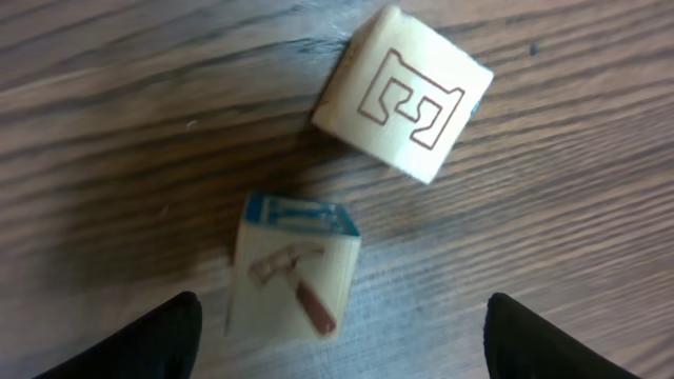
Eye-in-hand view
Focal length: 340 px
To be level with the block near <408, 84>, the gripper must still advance 6 mm.
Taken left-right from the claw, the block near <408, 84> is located 16 mm right.
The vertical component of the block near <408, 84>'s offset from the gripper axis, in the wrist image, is 60 mm up.
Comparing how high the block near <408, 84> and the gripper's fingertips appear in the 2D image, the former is higher.
